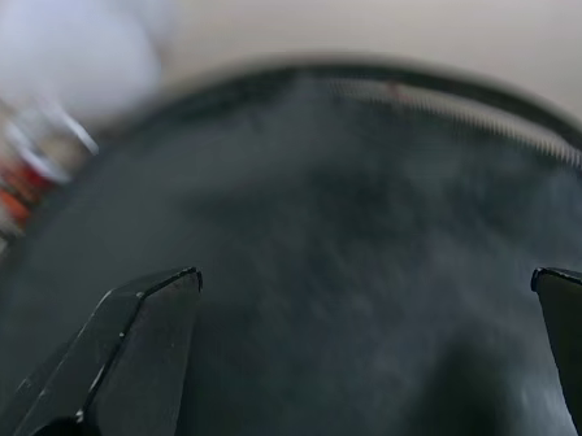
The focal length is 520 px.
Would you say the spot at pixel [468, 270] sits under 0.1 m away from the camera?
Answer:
no
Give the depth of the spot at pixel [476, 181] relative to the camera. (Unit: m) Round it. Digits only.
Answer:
0.15
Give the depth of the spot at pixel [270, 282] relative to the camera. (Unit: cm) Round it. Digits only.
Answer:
12
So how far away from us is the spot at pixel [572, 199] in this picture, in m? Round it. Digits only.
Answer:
0.14
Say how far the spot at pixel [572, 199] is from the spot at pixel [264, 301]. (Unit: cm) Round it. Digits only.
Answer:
9
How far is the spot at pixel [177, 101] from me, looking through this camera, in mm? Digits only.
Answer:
151
